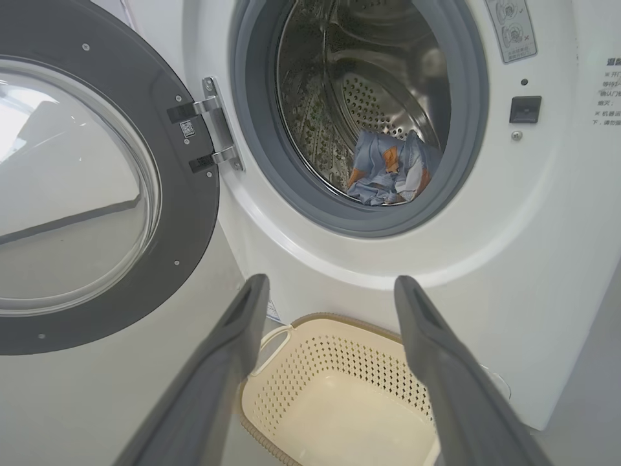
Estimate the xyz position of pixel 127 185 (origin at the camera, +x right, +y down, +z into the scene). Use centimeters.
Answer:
(-24.4, -6.3, 43.4)

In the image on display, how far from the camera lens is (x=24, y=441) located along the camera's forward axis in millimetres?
600

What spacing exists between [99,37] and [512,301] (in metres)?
0.562

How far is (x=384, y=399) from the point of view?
0.545 meters

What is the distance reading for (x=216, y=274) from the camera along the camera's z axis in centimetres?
99.9

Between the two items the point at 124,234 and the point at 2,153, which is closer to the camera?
the point at 2,153

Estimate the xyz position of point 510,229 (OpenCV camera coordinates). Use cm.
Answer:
(20.2, -0.4, 31.5)

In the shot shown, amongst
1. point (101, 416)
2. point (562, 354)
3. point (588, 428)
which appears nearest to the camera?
point (562, 354)

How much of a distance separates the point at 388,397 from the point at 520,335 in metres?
0.275

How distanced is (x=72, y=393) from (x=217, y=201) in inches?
23.07

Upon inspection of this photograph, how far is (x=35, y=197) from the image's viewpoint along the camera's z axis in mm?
373

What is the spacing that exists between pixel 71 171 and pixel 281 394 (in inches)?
17.81

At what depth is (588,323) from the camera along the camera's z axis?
304 millimetres

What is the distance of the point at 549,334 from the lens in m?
0.337

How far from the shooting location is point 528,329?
1.149ft

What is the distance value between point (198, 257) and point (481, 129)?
438mm

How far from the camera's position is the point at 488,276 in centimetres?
34.6

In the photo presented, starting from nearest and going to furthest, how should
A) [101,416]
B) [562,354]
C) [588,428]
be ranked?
[562,354]
[588,428]
[101,416]

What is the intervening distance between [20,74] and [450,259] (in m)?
0.519

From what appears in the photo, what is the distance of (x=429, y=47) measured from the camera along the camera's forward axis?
0.595m

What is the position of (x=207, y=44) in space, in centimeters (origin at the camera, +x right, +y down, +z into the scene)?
(-13.8, -25.0, 44.5)

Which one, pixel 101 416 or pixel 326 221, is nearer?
pixel 326 221

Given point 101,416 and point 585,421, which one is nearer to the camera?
point 585,421
